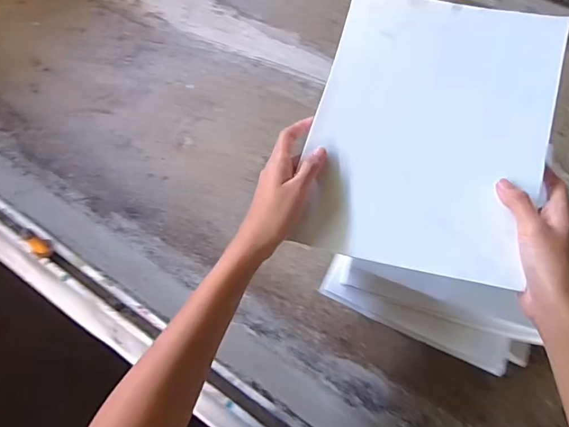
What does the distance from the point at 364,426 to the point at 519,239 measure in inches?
9.52

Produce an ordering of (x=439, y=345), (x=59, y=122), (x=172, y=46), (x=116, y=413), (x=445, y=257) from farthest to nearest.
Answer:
(x=172, y=46)
(x=59, y=122)
(x=439, y=345)
(x=445, y=257)
(x=116, y=413)

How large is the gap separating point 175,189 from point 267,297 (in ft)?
0.635

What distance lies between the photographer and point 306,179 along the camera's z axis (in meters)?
0.383

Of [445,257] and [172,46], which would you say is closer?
[445,257]

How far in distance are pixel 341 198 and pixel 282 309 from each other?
0.169 m

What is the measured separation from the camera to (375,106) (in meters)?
0.407

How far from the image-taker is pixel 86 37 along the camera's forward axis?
0.715 m

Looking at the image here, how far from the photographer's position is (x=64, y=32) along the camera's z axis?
71.7cm

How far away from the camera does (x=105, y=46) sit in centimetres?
70.0

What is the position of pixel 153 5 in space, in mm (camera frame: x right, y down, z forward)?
(-231, -368, 759)

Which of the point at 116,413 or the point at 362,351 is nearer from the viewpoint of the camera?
the point at 116,413

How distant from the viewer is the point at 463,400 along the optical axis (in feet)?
1.536

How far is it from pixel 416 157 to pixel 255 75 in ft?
1.214

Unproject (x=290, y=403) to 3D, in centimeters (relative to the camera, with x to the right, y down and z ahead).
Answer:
(0.7, 19.1, 46.0)

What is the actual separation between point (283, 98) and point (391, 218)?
33.0 centimetres

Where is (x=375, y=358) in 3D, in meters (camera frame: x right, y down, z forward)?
(0.100, 0.157, 0.486)

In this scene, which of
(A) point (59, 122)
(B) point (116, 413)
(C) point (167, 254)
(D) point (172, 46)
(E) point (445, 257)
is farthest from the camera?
(D) point (172, 46)

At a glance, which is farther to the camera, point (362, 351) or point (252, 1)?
point (252, 1)

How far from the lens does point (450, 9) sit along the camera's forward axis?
16.16 inches

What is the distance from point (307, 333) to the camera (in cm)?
49.6

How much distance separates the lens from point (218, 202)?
57.8cm

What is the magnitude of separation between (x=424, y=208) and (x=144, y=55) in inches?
20.67
